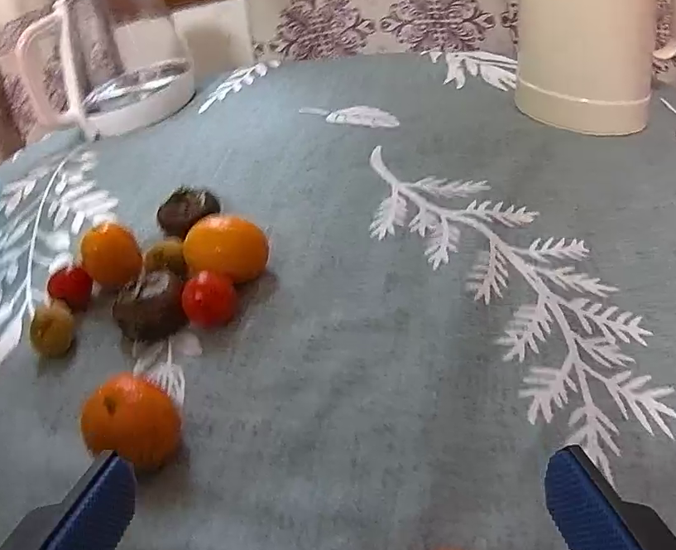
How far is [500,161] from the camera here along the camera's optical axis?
32.7 cm

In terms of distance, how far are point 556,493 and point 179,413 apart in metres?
0.153

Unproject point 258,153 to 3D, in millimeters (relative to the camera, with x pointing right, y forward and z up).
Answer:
(-62, 388, 95)

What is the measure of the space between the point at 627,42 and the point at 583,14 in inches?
1.64

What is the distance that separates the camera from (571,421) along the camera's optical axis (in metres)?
0.169

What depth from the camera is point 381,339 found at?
21.7cm

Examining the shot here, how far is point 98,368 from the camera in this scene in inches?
9.03

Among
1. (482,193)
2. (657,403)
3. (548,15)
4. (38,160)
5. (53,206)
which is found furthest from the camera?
(38,160)

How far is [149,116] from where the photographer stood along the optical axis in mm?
526

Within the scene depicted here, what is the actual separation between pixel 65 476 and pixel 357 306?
0.494 ft

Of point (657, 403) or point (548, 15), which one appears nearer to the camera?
point (657, 403)

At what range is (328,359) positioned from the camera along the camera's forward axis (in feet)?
0.697

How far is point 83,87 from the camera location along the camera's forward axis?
1.652 ft

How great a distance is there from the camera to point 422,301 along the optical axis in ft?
0.760

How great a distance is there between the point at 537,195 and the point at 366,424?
0.609ft

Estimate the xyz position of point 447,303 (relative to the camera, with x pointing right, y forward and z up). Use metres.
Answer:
(0.050, 0.228, -0.013)

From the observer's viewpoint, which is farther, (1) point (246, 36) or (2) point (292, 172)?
(1) point (246, 36)

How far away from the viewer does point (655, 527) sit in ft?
0.227

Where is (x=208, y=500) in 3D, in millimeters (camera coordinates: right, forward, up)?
(-46, 164, -79)

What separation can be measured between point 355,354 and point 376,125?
24.1 centimetres

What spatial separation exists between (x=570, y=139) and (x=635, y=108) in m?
0.075

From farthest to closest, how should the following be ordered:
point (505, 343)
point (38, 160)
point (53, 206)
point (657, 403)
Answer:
point (38, 160) > point (53, 206) > point (505, 343) > point (657, 403)
